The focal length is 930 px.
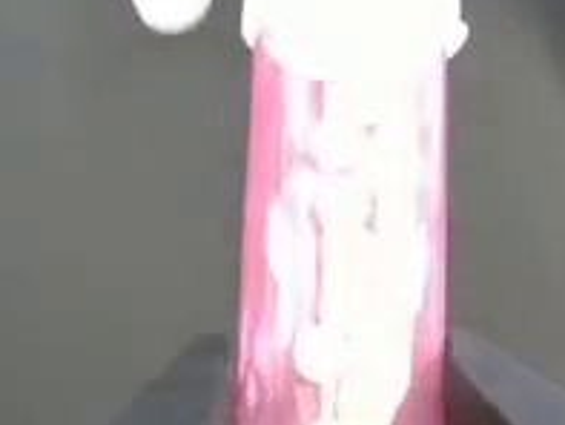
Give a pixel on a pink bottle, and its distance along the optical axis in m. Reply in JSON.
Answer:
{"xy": [348, 231], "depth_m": 0.097}

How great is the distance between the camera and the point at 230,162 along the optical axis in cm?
29.2

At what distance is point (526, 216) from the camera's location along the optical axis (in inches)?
10.63

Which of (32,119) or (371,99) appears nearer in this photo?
(371,99)

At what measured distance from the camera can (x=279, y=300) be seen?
0.315ft

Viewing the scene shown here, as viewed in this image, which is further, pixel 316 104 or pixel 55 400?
pixel 55 400

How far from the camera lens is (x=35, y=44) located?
0.33 meters

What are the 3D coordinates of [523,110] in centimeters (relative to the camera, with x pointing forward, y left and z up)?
(29.2, -7.4, 3.1)

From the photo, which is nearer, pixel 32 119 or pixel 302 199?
pixel 302 199

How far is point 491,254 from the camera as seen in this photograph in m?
0.26

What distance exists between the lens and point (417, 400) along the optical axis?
0.09m

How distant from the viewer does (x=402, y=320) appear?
96 mm

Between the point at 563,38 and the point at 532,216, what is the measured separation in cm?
7.2

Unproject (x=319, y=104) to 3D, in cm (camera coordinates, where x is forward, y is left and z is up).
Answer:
(10.2, -0.4, 1.2)

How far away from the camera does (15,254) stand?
0.918 ft

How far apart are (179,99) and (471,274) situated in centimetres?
11.3

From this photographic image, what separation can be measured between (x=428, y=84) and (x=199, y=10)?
0.769 ft

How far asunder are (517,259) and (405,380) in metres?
0.18
